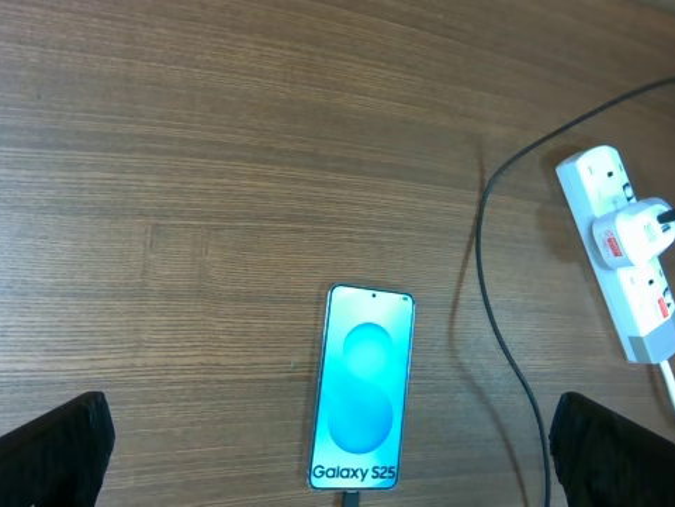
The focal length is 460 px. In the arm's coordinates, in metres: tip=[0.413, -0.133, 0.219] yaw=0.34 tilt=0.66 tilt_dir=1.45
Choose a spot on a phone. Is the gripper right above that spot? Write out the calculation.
Phone: at (369, 321)
Where the gripper would land: (224, 342)
Gap right in the picture ≈ 0.104 m
Gap up in the picture ≈ 0.015 m
Picture right, in the arm's axes = (cos(yaw), sin(yaw)) = (cos(0.34), sin(0.34)) = (0.943, 0.333)
Picture up, in the arm's axes = (-sin(yaw), cos(yaw)) = (-0.333, 0.943)
Move = gap right · picture right + gap up · picture up = 0.104 · (0.943, 0.333) + 0.015 · (-0.333, 0.943) = (0.093, 0.049) m
New position = tip + move = (0.413, -0.133) + (0.093, 0.049) = (0.506, -0.084) m
Distance to move = √(0.093² + 0.049²) = 0.105 m
Lined up (within 0.02 m)? 0.105 ≥ 0.02, so no
